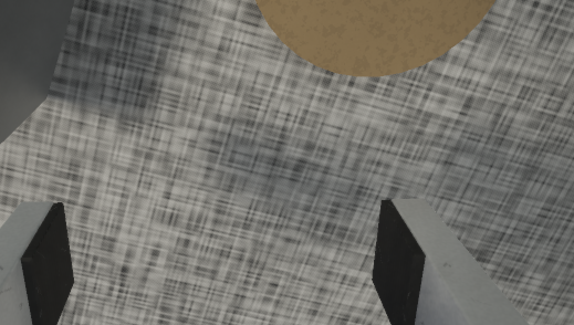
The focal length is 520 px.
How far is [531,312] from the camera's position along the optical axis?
0.268 meters

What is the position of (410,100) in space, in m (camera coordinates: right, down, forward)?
(0.049, -0.025, 0.215)

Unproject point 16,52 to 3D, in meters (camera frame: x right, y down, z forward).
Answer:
(-0.074, -0.030, 0.132)

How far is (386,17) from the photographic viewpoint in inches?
7.68

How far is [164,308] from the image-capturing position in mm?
243

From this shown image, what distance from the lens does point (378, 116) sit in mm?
216

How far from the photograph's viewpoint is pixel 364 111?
214mm

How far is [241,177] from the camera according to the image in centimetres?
21.9

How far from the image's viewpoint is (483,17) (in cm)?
20.4

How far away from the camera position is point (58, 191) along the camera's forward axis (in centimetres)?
21.1

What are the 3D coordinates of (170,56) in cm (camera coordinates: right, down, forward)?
(-4.5, -4.1, 19.4)

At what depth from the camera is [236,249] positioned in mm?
234
